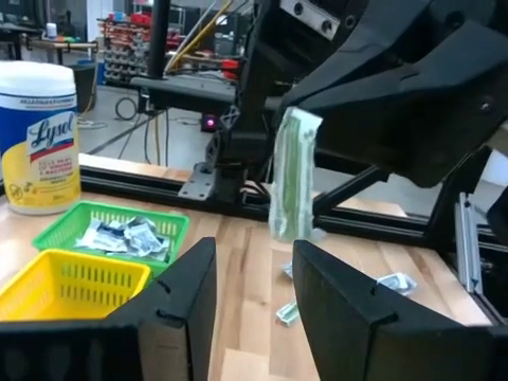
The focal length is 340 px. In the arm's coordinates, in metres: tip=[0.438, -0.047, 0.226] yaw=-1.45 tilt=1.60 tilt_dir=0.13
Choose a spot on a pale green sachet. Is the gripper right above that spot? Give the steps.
Pale green sachet: pixel (293, 174)
Where the gripper would land: (259, 253)
Offset right in the picture ≈ 0.006 m
Offset up in the picture ≈ 0.003 m
Picture right, in the arm's axes = (cos(yaw), sin(yaw)) = (cos(-1.45), sin(-1.45)) = (0.121, -0.993)
Picture up, in the arm's axes = (-sin(yaw), cos(yaw)) = (0.993, 0.121)
Move = offset right * picture right + offset up * picture up = 0.006 * (0.121, -0.993) + 0.003 * (0.993, 0.121) = (0.004, -0.006) m
Target = tip + move = (0.438, -0.047) + (0.004, -0.006) = (0.442, -0.053) m
Distance to move = sqrt(0.004^2 + (-0.006)^2) = 0.007 m
Lined up (within 0.02 m)? 0.007 < 0.02, so yes
